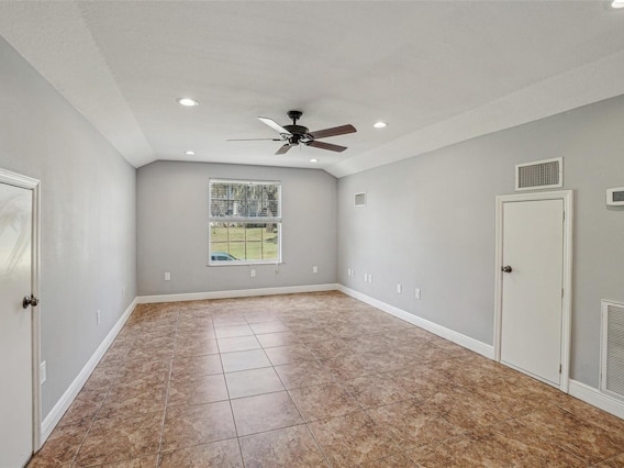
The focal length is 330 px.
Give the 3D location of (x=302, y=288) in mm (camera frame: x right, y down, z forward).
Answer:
(-198, 1152, 6972)

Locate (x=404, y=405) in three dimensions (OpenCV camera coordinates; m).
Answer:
(0.75, 1.39, 2.67)

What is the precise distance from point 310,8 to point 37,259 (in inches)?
89.6

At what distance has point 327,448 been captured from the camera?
215 cm

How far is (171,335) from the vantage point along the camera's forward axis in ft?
14.1

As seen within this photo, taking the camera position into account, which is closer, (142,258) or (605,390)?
(605,390)

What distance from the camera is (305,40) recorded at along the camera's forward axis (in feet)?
6.97

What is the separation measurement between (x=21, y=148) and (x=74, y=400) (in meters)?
2.04

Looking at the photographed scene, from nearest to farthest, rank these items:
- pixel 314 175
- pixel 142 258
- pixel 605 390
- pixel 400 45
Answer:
1. pixel 400 45
2. pixel 605 390
3. pixel 142 258
4. pixel 314 175

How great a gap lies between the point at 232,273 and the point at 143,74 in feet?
14.4

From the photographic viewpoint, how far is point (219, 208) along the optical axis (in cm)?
647

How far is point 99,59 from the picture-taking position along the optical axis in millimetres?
2312

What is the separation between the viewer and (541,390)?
9.66 feet

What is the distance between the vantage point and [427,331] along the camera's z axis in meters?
4.53

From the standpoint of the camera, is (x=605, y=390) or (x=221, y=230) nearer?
(x=605, y=390)

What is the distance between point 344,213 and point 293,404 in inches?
185

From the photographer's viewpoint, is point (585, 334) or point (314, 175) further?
point (314, 175)

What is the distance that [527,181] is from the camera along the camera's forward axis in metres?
3.24

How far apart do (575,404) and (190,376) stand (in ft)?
11.0

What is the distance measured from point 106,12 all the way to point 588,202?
370 cm

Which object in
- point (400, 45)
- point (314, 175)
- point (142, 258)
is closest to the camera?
point (400, 45)

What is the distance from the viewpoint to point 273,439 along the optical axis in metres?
2.24

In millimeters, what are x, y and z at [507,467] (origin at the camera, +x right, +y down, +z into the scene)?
(1176, 1407, 1992)
